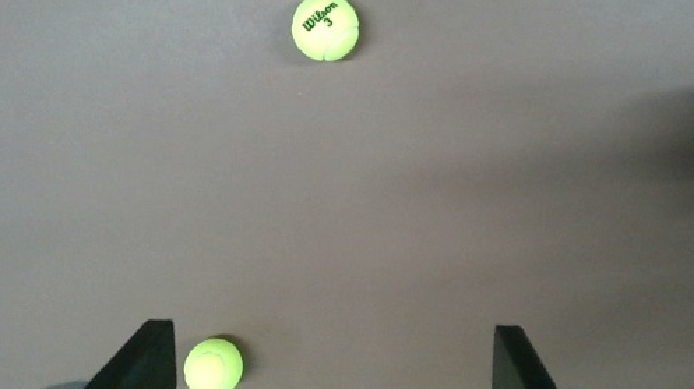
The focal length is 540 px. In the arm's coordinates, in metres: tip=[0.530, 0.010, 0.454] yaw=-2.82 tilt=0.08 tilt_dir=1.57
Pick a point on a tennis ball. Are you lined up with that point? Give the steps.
Tennis ball: pixel (326, 20)
Going straight down, the gripper lands at: (369, 141)
Gap right in the picture ≈ -0.039 m
Gap up in the picture ≈ 0.131 m
Picture right, in the arm's axes = (cos(yaw), sin(yaw)) = (cos(-2.82), sin(-2.82)) = (-0.949, -0.316)
Picture up, in the arm's axes = (-sin(yaw), cos(yaw)) = (0.316, -0.949)
Move = gap right · picture right + gap up · picture up = -0.039 · (-0.949, -0.316) + 0.131 · (0.316, -0.949) = (0.078, -0.112) m
Target = tip + move = (0.530, 0.010) + (0.078, -0.112) = (0.608, -0.102) m
Distance to move = √(0.078² + (-0.112)²) = 0.136 m
Lined up (within 0.02 m)? 0.136 ≥ 0.02, so no
